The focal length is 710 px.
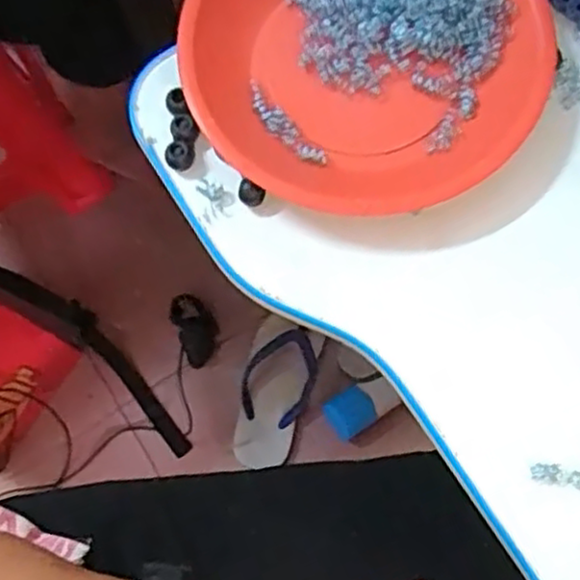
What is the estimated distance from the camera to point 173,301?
39.93 inches

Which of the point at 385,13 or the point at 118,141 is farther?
the point at 118,141

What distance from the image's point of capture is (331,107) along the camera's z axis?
403 mm

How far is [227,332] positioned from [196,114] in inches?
24.94

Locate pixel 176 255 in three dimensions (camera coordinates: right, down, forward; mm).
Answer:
(-157, -47, 1011)

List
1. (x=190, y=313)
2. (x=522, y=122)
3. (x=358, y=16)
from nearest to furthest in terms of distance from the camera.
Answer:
(x=522, y=122)
(x=358, y=16)
(x=190, y=313)

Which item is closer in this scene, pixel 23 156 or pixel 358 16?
pixel 358 16

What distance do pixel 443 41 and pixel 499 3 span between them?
0.04 metres

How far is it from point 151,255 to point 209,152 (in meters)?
0.64

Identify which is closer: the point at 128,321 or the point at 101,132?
the point at 101,132

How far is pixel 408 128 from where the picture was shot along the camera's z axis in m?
0.39

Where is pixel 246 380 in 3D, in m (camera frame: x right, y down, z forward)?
(-0.059, 0.125, 0.980)

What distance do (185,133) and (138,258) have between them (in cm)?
65.3

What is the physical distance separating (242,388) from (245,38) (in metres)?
0.64

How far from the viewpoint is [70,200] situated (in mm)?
1062

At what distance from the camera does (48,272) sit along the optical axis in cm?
103.6

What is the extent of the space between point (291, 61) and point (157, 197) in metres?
0.65

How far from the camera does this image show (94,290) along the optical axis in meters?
1.05

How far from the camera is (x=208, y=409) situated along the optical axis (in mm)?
999

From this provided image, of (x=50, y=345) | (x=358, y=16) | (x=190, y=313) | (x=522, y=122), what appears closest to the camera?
(x=522, y=122)

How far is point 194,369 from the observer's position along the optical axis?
1010 mm

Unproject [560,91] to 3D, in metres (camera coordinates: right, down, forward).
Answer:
(0.150, -0.110, 0.393)

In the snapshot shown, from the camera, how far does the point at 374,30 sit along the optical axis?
40.2cm
